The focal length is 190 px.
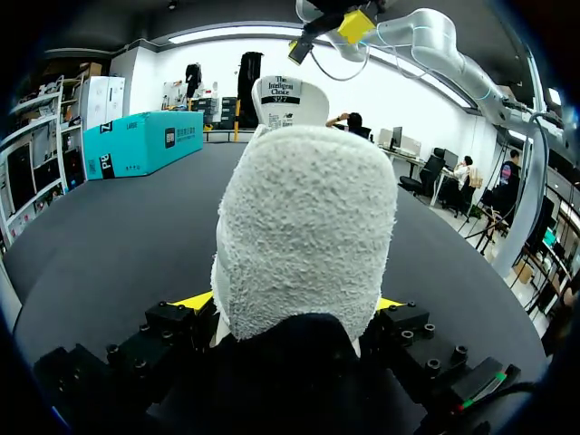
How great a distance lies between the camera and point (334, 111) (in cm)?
273.2

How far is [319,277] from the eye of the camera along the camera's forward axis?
56 mm

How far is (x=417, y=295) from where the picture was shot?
0.15m

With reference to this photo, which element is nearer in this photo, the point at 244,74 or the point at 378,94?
the point at 244,74

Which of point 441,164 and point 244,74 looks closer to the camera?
point 244,74

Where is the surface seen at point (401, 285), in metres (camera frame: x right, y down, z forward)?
(0.113, 0.062, 0.159)

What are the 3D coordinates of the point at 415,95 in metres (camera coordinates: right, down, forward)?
(2.507, -2.499, 2.517)

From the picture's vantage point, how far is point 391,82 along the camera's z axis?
7.999 feet

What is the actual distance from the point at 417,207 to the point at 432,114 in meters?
4.21

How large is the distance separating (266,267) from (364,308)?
0.130 ft

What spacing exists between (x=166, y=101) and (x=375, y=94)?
3.76m

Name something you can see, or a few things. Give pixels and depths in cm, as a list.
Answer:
- tongue (288, 95): 12.8 cm

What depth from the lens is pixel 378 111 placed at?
8.954 ft

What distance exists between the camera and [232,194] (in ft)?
0.18

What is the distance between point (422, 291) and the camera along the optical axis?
5.93 inches

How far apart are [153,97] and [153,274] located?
3891mm

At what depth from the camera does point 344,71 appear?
93.28 inches

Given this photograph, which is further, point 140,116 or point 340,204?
point 140,116
